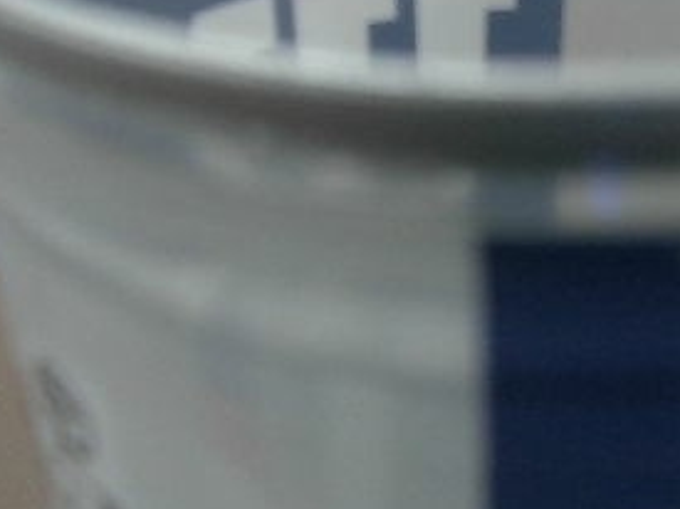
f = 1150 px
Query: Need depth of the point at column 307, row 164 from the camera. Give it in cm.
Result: around 9.5 centimetres
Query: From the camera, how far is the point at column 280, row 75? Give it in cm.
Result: around 9.4 centimetres
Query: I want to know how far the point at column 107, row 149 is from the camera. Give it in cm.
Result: around 10.7 centimetres
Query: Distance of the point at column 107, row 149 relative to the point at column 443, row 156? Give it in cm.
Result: around 3.3 centimetres
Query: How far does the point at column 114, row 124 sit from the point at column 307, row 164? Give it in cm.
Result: around 2.1 centimetres
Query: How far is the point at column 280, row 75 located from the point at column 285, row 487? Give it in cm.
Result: around 4.0 centimetres
